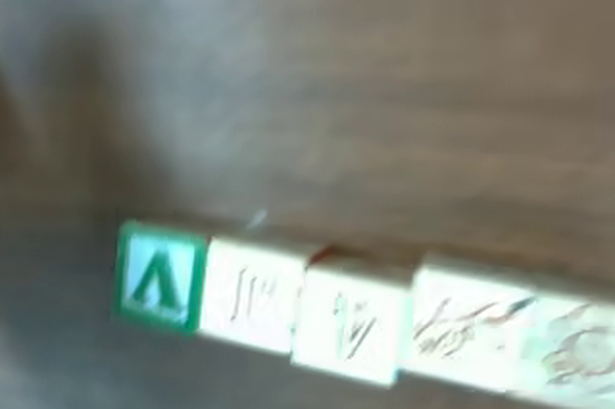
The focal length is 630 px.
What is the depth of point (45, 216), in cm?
23.4
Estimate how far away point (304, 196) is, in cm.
20.3
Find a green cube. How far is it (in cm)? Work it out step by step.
Pixel: (160, 271)
Endpoints: (153, 326), (165, 229)
Apparent span = sqrt((165 - 153)^2 + (326 - 229)^2) = 98 px
Real span: about 3.1 cm
Depth = focal length * real span / apparent span = 630 * 3.1 / 98 = 19.9 cm
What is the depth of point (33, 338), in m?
0.242
